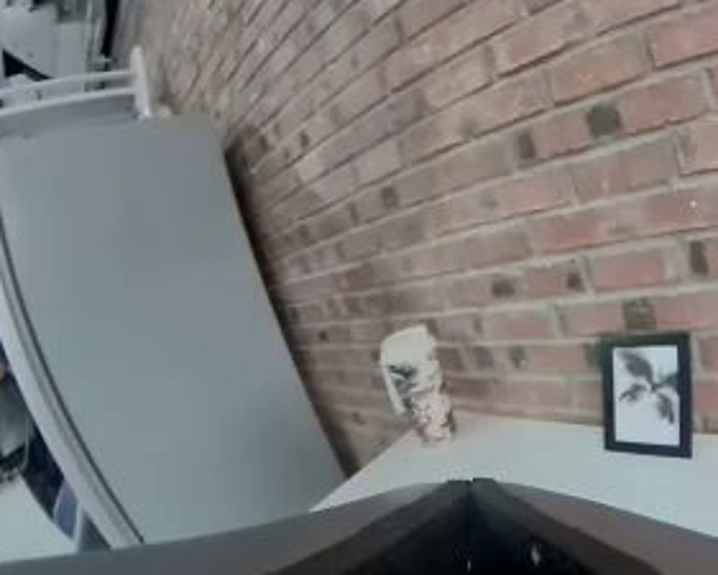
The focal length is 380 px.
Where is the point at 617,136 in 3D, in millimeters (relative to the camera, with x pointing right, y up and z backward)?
(266, 168, -335)

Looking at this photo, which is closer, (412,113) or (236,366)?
(412,113)

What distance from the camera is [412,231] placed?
61.2 cm

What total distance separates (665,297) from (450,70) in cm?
39.8

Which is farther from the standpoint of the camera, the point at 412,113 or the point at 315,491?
the point at 315,491

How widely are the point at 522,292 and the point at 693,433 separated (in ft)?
0.972

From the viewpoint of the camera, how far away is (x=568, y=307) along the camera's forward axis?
1.454ft

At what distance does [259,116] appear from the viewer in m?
0.860

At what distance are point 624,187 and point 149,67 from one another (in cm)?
170.2

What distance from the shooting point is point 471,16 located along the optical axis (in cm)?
41.6

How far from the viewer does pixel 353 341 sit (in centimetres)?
85.0

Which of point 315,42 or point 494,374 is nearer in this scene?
point 494,374

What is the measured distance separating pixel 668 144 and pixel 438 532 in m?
0.415

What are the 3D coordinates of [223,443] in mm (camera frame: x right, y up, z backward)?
(-307, -334, -827)

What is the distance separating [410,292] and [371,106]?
315mm

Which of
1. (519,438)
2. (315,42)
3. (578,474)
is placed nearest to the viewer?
(578,474)

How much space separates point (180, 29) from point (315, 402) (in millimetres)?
1213

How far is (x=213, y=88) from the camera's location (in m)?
1.001

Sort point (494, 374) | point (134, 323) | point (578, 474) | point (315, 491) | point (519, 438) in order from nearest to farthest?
point (578, 474)
point (519, 438)
point (494, 374)
point (134, 323)
point (315, 491)

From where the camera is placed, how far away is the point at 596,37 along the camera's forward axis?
31.5 cm

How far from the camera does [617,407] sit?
38.7 centimetres

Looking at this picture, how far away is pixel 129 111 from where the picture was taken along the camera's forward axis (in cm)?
134.7

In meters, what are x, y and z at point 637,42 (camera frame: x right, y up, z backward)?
(0.265, 0.258, -0.284)
